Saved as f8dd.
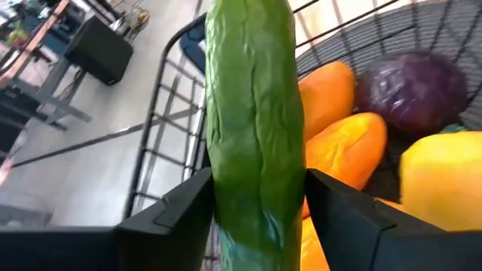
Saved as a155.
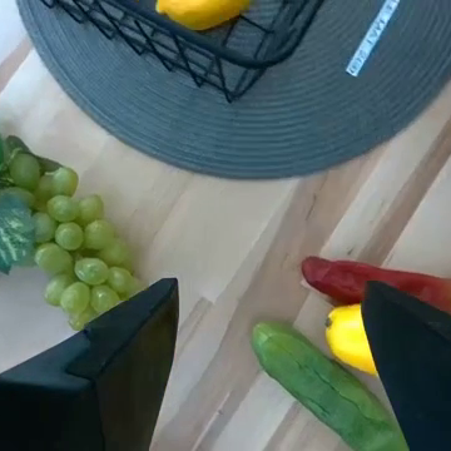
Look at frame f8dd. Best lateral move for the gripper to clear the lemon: left.
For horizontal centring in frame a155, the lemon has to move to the left.
